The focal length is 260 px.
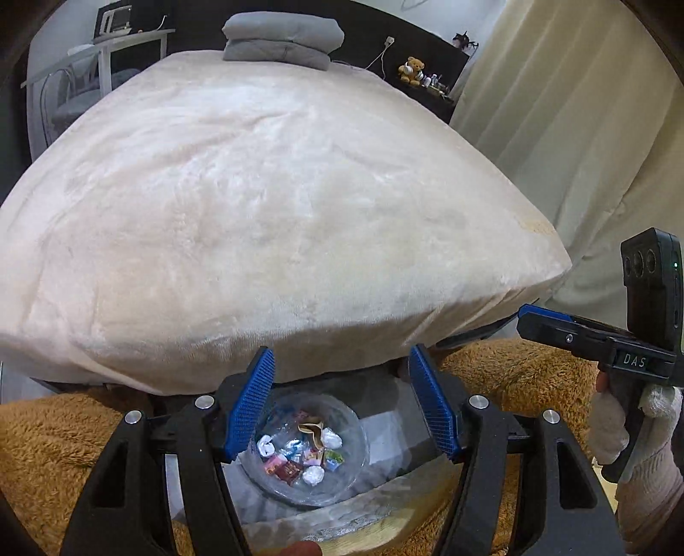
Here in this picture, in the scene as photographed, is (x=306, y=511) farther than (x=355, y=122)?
No

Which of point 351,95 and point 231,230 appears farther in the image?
point 351,95

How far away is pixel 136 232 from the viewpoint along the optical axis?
21.6cm

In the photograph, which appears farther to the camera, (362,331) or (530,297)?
(530,297)

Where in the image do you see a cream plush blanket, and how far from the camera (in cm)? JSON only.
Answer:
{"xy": [265, 213], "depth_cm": 29.6}

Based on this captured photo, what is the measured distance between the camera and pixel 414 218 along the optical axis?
38.5cm

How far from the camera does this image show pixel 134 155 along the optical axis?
27.2 centimetres

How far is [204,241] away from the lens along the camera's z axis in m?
0.252

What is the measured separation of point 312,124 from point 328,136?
0.194ft

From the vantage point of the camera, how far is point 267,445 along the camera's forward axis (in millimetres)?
483

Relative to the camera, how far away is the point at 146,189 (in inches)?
9.56

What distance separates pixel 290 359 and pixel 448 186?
456 mm

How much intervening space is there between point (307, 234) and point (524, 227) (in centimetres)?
55.9

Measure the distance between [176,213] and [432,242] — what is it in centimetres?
34.6

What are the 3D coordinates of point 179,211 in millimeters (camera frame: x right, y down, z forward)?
(-185, -84, 249)

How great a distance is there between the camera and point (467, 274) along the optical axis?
38.0 centimetres

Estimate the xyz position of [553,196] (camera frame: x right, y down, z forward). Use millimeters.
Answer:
(1048, -443, 955)

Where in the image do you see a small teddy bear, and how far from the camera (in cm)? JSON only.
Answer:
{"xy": [412, 71], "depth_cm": 153.6}

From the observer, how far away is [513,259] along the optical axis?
1.484 ft

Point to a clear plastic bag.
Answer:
[306,453]
